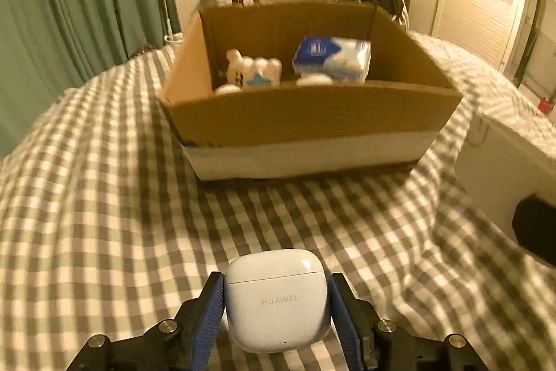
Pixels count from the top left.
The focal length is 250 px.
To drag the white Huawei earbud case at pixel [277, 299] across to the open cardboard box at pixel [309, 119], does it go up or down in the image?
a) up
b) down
a
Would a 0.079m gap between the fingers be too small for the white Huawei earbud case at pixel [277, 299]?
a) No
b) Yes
a
